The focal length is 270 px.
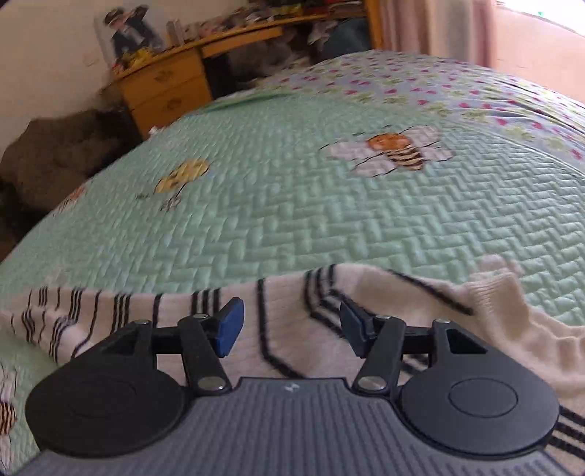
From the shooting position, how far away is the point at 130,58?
1154 millimetres

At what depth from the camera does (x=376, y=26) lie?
1363mm

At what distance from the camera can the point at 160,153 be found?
0.501m

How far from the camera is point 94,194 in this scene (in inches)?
18.21

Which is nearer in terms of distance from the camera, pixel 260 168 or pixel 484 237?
pixel 484 237

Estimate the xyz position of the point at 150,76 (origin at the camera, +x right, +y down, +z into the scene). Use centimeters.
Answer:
(-65.4, -73.6, 96.6)

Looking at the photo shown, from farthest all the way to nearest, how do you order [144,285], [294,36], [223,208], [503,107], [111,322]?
[294,36] → [503,107] → [223,208] → [144,285] → [111,322]

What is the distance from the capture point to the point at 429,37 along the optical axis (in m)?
1.259

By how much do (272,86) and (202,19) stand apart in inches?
56.41

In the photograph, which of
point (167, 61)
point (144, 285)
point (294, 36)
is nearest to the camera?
point (144, 285)

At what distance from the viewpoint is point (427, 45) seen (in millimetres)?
1316

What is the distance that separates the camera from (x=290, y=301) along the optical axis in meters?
0.200

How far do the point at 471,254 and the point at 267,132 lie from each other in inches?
15.09

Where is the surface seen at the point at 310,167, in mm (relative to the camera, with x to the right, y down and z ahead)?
(23, -91, 350)

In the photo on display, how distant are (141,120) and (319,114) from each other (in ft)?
3.153

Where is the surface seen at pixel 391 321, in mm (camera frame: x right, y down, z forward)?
(35, 30, 91)

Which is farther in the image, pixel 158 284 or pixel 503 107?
pixel 503 107

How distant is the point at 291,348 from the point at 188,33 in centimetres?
197.5

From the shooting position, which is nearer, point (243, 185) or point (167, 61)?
point (243, 185)

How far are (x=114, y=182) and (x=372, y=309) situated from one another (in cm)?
53.6

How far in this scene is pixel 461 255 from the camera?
0.681 feet

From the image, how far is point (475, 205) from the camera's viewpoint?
25.0 cm

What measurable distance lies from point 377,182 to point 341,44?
1.781 meters
